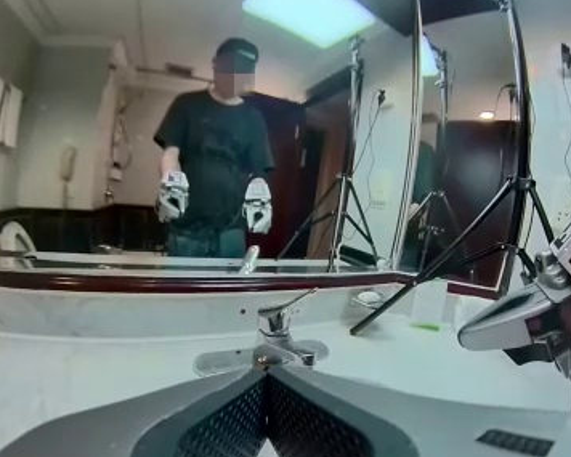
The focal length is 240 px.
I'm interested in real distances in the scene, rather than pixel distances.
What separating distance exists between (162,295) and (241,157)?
0.83m

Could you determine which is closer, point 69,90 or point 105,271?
point 105,271

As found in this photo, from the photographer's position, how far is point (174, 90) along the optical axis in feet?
6.11

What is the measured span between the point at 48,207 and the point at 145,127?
1018 millimetres

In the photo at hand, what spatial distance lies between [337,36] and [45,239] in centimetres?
207.6

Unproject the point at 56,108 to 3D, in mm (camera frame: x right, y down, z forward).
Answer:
(-1498, -846, 1134)

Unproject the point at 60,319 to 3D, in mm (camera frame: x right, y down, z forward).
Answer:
(-404, 161, 312)

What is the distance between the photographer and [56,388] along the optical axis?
21.6 cm

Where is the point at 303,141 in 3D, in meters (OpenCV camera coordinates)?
(0.164, -0.749, 2.046)

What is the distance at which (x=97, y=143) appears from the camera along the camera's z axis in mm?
1348

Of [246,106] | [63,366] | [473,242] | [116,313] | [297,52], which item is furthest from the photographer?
[297,52]

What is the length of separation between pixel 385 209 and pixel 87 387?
1160mm

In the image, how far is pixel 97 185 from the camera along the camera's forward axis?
1.43 meters

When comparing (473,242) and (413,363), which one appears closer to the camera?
(413,363)

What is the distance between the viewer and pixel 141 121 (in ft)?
5.84

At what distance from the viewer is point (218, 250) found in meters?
1.11

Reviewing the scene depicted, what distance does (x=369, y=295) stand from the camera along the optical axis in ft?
1.88

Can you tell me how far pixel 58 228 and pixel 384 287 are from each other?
193.7 centimetres

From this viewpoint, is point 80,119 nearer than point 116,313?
No

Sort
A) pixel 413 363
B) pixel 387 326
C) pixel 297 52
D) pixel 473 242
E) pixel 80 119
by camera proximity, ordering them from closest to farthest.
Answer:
pixel 413 363, pixel 387 326, pixel 473 242, pixel 80 119, pixel 297 52

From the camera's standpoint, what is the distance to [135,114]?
1738mm

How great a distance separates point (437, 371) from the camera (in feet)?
1.39

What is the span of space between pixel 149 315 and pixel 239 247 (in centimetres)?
77.9
